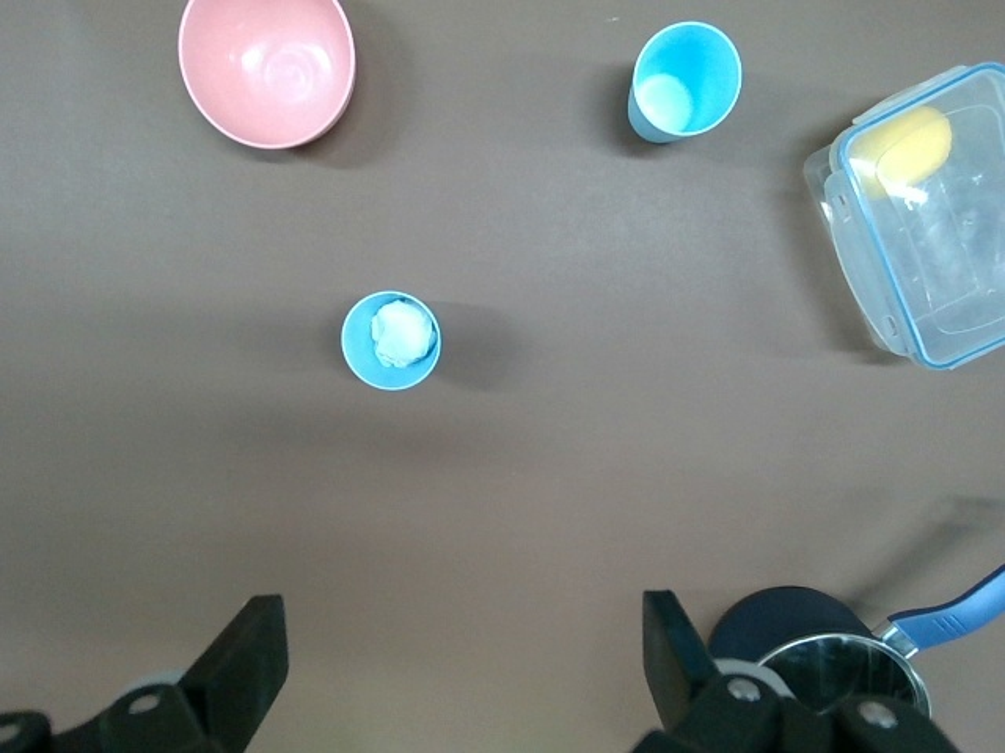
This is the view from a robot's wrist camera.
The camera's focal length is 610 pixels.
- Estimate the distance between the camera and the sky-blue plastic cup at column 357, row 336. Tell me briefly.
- Looks like 50.5 centimeters.
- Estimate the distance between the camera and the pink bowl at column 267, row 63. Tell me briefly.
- Looks like 48.9 centimeters.
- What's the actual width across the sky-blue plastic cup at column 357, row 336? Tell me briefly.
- Around 8.1 centimeters across.
